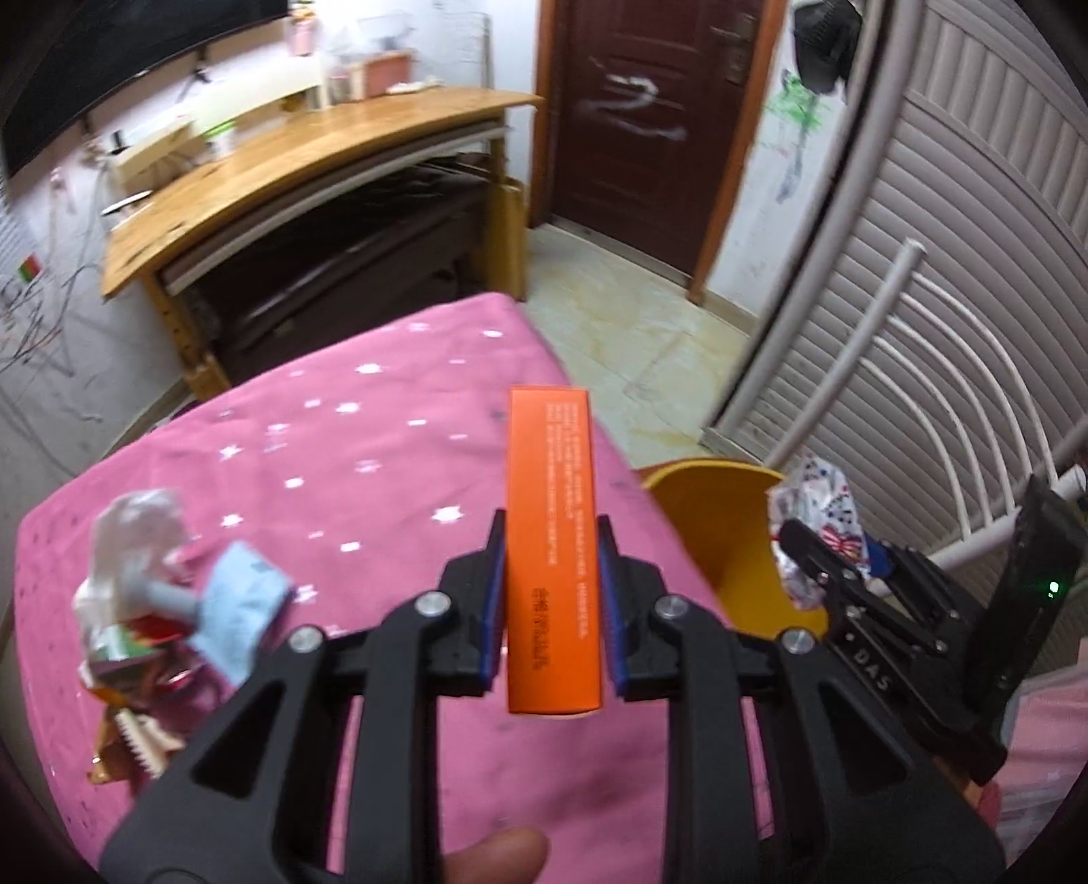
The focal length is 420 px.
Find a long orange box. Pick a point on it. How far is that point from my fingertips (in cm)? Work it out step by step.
Where the fingertips would meet: at (550, 538), depth ≈ 13.1 cm
Long orange box: at (553, 627), depth ≈ 9.1 cm
Ahead = object depth − fingertip depth = 9.1 − 13.1 = -4.0 cm
Right of the fingertips ≈ 0.1 cm
Down from the fingertips ≈ 1.2 cm
Distance = √(ahead² + right² + down²) = √((-4.0)² + 0.1² + 1.2²) = 4.2 cm
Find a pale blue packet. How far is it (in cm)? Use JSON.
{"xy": [247, 590], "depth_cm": 16.0}
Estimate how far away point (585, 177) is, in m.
1.55
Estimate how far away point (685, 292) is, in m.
1.59
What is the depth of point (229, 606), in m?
0.15
